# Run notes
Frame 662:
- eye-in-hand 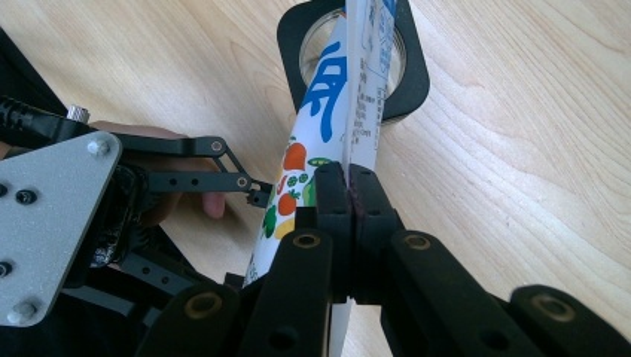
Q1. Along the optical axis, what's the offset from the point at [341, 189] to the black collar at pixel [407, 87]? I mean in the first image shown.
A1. about 8.5 cm

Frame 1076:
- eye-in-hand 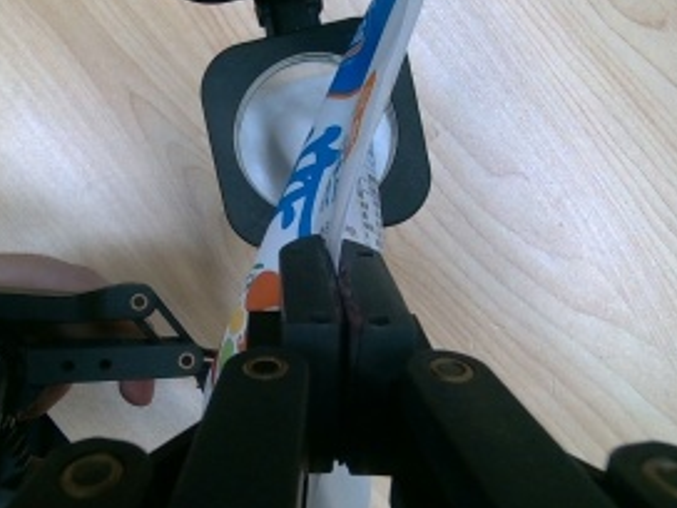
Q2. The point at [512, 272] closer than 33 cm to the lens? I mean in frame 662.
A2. yes

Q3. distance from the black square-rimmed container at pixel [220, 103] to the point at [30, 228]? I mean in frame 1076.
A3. about 14.4 cm

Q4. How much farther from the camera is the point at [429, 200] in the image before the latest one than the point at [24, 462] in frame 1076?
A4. 9.8 cm

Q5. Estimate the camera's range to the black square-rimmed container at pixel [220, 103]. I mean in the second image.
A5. about 18.6 cm

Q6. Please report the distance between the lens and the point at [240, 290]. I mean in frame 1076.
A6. about 27.1 cm

